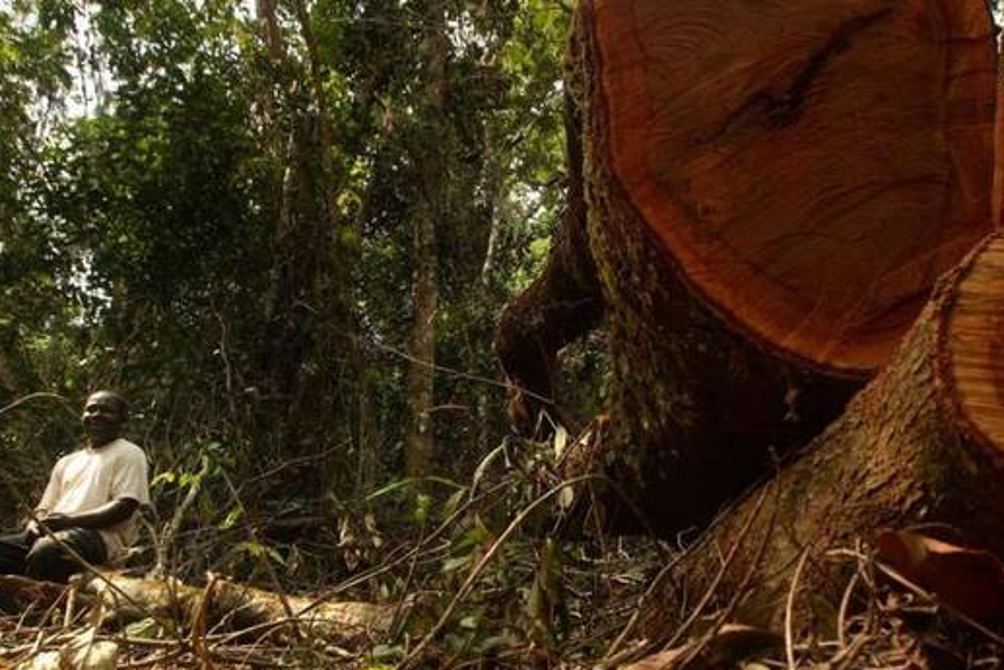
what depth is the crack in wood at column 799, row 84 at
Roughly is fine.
Roughly 190 cm.
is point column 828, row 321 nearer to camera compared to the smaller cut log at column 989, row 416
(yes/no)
No.
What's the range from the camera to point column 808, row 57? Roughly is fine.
Roughly 190 cm.
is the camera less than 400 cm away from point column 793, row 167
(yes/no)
Yes.
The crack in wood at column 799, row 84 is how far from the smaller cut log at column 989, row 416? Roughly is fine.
Roughly 73 cm.
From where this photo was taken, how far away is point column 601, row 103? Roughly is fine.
Roughly 184 cm.
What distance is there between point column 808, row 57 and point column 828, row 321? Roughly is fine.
Roughly 45 cm.
